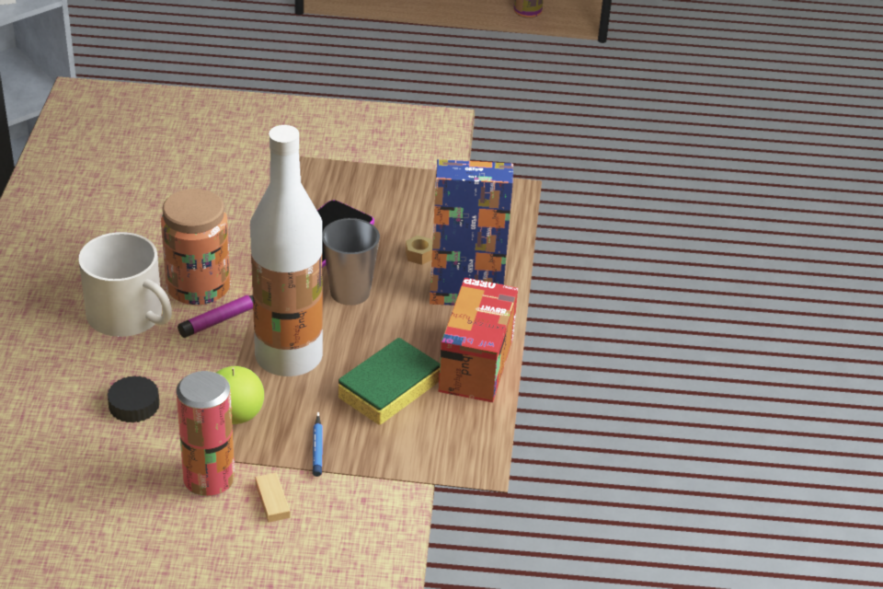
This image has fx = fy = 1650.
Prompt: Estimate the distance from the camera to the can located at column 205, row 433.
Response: 1.64 m

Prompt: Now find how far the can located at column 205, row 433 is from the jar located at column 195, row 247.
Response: 0.30 m

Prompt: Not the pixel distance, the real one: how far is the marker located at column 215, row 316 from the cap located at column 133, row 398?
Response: 0.16 m

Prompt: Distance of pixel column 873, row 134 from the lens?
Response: 3.48 m

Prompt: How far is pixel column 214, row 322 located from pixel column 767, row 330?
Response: 1.39 m

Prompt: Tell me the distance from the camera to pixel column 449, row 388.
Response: 1.82 m

